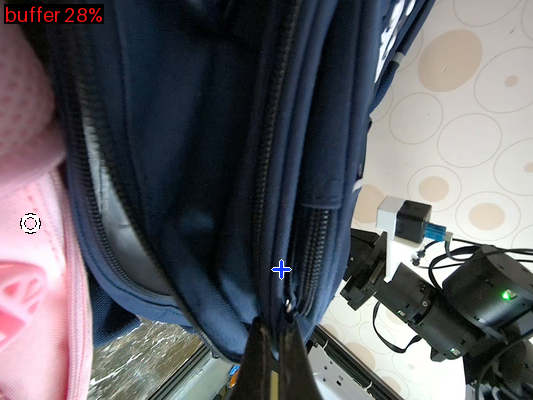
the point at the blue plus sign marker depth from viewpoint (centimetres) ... 8
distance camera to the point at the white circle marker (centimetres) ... 7
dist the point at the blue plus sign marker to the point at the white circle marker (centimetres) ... 8
